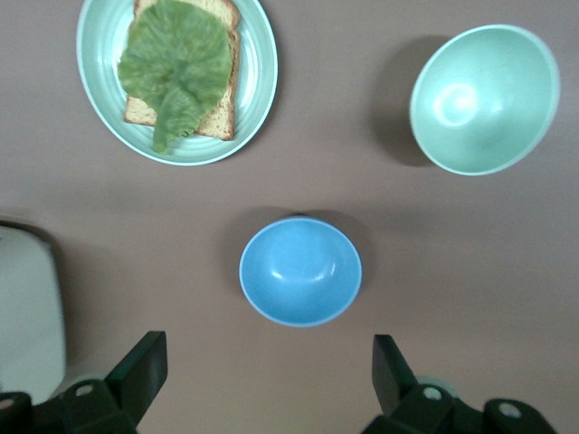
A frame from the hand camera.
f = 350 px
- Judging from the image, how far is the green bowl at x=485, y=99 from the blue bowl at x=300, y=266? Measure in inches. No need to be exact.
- 11 in
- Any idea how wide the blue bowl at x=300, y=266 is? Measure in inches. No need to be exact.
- 5 in
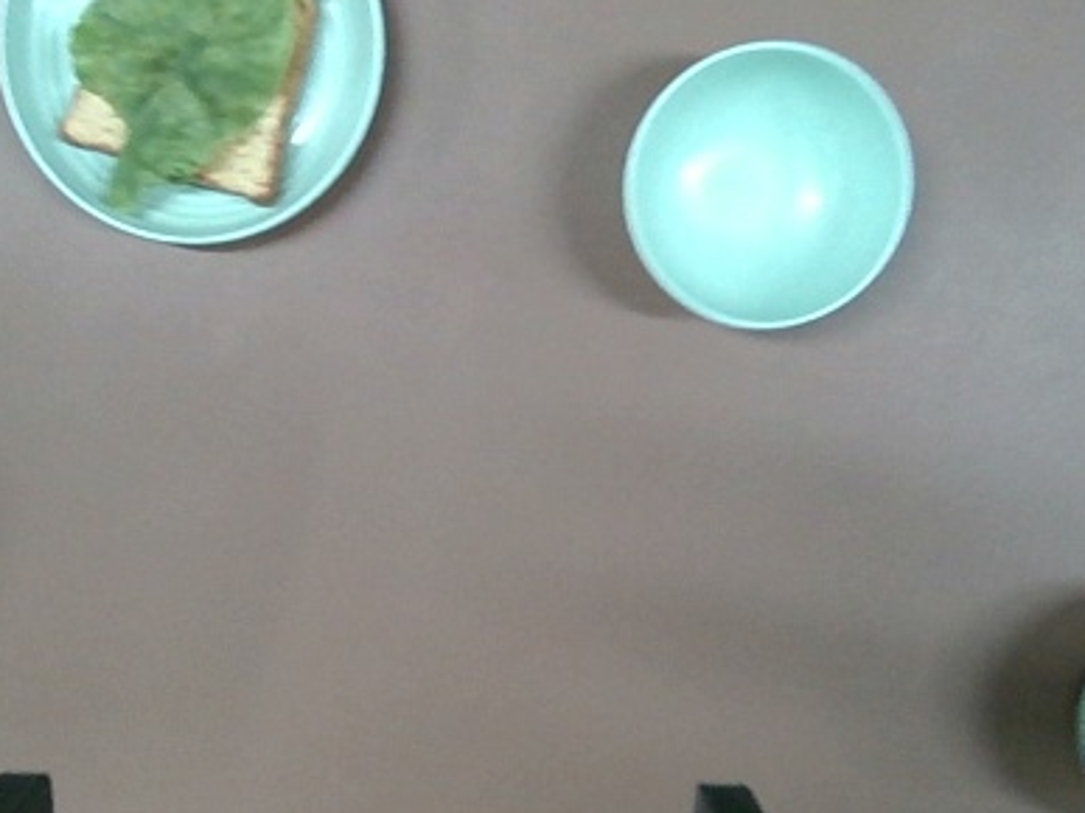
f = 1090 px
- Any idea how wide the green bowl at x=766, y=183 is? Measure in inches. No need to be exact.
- 5 in
